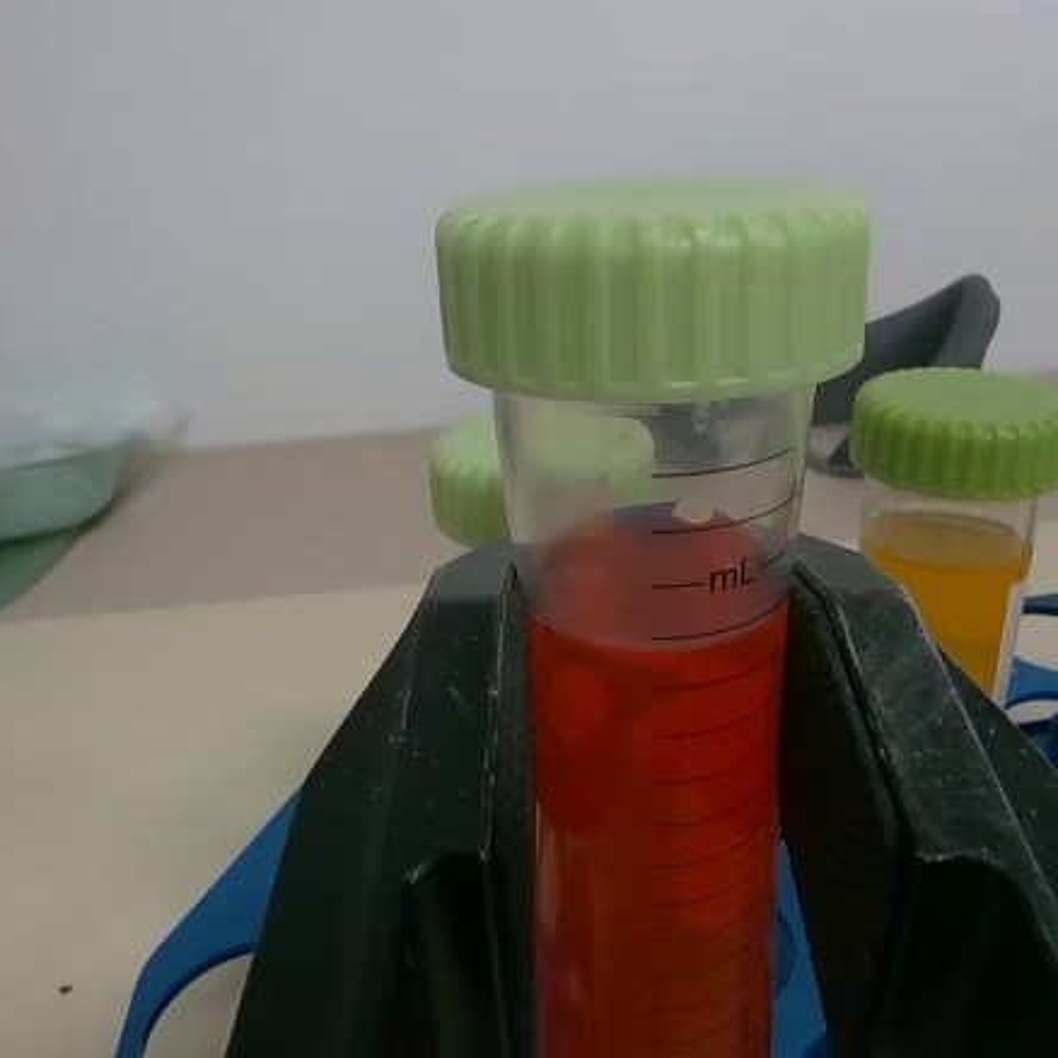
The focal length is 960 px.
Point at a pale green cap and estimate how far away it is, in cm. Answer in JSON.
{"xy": [607, 291], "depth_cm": 6.3}
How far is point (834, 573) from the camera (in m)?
0.08
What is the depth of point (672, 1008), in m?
0.09
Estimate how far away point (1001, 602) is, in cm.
16.7
